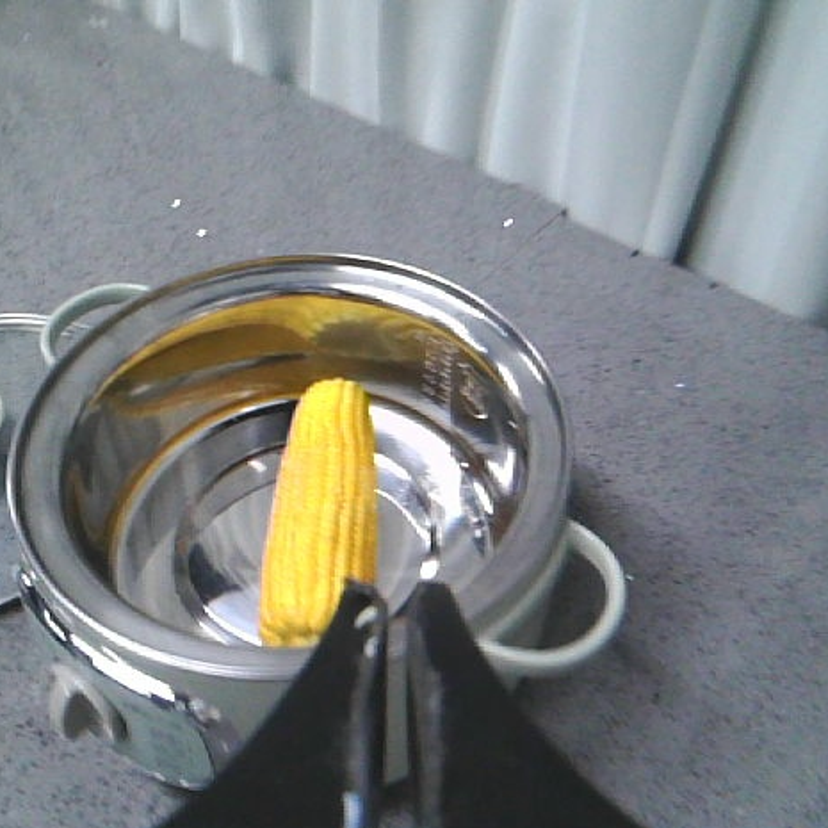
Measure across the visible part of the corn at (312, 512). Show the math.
True span ~ 4.8 cm
Edges: (270, 511), (375, 515)
Span in pixels = sqrt((375 - 270)**2 + (515 - 511)**2) = 105 px
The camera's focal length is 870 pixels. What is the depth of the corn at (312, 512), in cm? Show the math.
Depth = focal length * true span / span in pixels = 870 * 4.8 / 105 = 39.8 cm
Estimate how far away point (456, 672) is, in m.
0.09
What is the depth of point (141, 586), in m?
0.41
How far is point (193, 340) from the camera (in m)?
0.44
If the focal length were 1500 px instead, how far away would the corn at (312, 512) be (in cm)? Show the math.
Depth = focal length * true span / span in pixels = 1500 * 4.8 / 105 = 68.6 cm
